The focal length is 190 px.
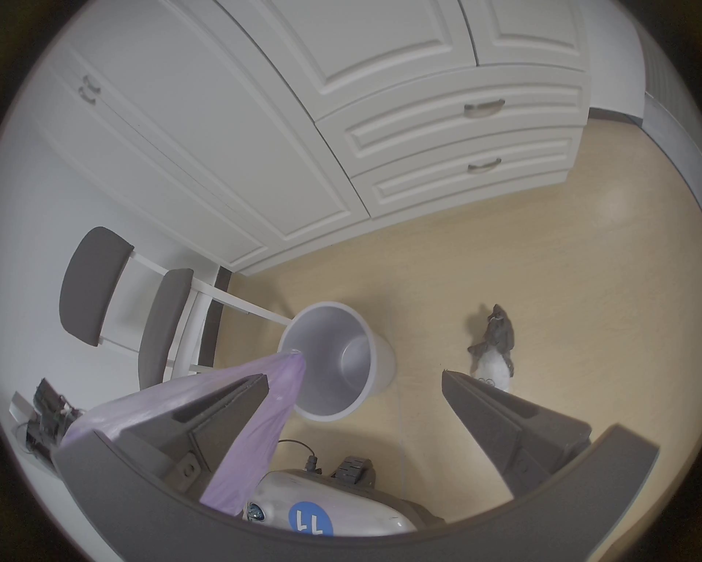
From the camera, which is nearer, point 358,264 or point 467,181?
point 467,181

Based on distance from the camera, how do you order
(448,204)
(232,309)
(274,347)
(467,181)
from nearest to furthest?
(467,181), (448,204), (274,347), (232,309)

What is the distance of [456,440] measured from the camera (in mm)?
341

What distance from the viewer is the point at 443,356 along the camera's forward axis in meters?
0.45

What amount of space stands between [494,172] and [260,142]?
26.73 inches

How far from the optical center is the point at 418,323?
0.51 meters

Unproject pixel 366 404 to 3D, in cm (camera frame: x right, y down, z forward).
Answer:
(4.4, 34.6, 47.9)

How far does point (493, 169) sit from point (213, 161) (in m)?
0.83

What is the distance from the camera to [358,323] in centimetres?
45.1

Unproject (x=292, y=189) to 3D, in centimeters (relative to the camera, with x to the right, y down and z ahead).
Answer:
(-17.8, -27.9, 53.2)

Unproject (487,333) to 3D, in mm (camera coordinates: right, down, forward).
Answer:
(288, 111, 343)

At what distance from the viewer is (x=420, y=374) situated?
45.4 cm

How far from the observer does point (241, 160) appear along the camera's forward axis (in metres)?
0.42

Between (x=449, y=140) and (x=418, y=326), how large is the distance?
50.8 centimetres

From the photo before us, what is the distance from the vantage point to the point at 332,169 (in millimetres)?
478

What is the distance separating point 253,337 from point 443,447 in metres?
0.82

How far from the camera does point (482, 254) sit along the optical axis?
50.4cm

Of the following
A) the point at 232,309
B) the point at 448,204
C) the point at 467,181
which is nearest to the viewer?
the point at 467,181

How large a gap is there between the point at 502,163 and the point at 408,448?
84.2cm

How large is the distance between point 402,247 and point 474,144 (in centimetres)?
38.9

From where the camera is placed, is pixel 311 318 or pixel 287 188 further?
pixel 287 188

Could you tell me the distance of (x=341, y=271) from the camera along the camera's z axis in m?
0.72

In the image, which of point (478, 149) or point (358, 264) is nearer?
point (478, 149)
